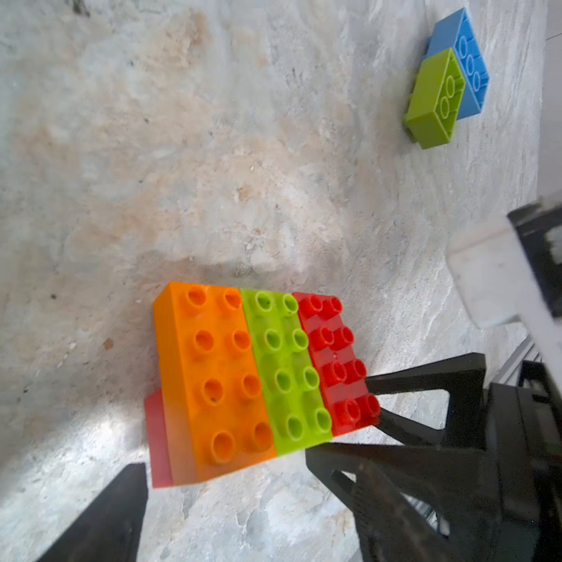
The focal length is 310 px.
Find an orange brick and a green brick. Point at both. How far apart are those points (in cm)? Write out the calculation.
Orange brick: at (214, 406), depth ≈ 10.1 cm
Green brick: at (298, 414), depth ≈ 12.1 cm
Gap across the image ≈ 3.2 cm
Depth gap = 12.1 − 10.1 = 2.0 cm
Straight-line distance = √(gap across the image² + depth gap²) = √(3.2² + 2.0²) = 3.8 cm
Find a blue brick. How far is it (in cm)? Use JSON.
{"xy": [454, 33], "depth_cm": 21.4}
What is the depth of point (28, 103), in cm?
9.6
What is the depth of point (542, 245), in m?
0.096
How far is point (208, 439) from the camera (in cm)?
9.7
